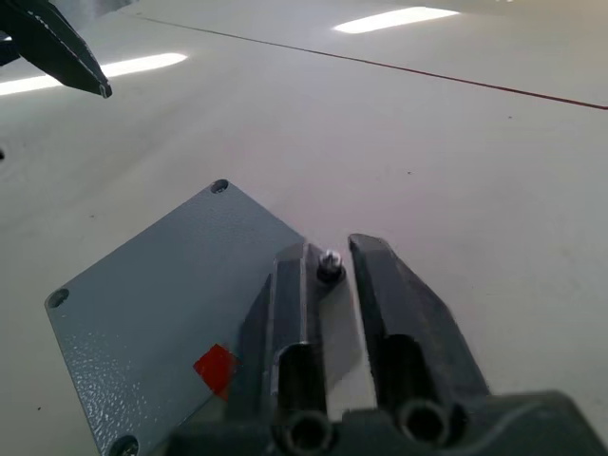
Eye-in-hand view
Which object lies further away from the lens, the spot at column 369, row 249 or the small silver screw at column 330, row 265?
the small silver screw at column 330, row 265
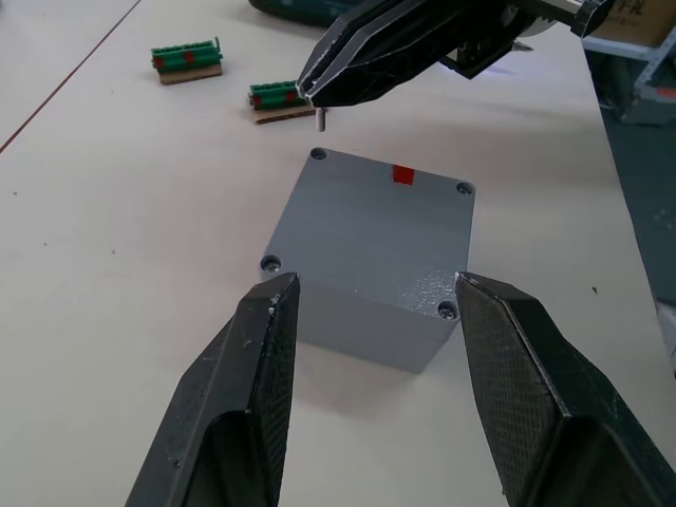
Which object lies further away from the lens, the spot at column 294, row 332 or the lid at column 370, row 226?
the lid at column 370, row 226
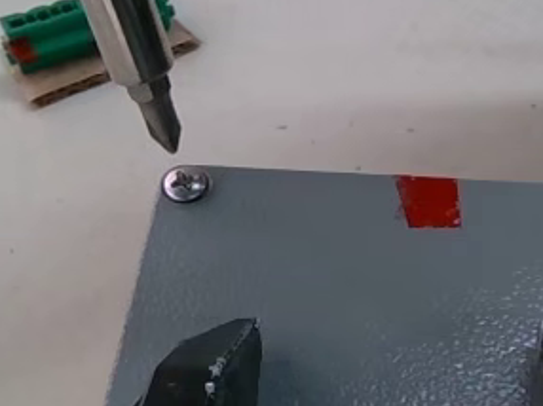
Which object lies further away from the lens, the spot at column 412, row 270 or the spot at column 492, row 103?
the spot at column 492, row 103
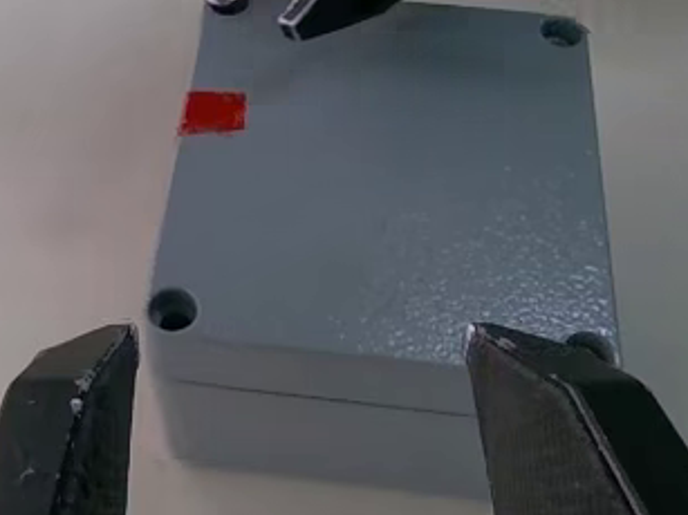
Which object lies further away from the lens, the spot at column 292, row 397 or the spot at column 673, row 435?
the spot at column 292, row 397
